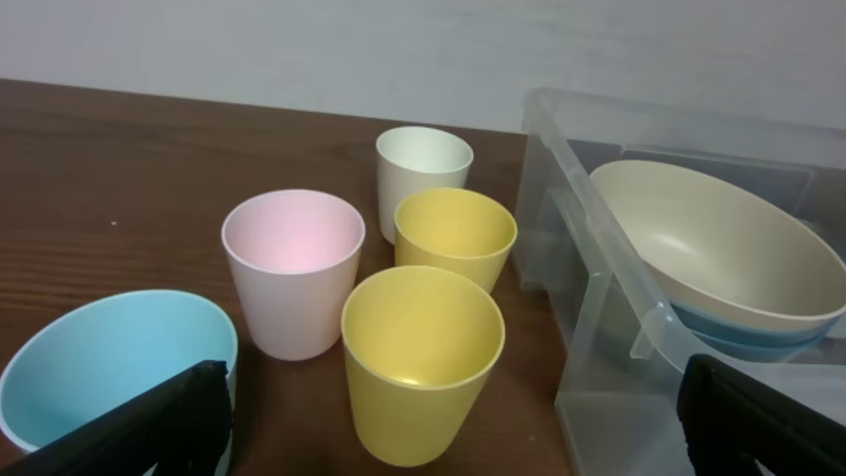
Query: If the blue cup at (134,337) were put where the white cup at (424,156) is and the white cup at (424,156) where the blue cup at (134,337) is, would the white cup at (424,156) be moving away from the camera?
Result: No.
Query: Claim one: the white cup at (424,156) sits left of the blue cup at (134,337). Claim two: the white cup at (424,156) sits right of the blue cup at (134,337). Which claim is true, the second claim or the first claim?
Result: The second claim.
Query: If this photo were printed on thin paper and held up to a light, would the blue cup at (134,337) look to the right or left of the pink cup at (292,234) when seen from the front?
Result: Left.
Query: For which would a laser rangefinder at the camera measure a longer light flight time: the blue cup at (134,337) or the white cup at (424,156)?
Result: The white cup.
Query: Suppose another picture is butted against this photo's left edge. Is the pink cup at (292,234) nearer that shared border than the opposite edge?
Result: Yes.
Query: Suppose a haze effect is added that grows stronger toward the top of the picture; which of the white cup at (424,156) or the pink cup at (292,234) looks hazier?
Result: The white cup.
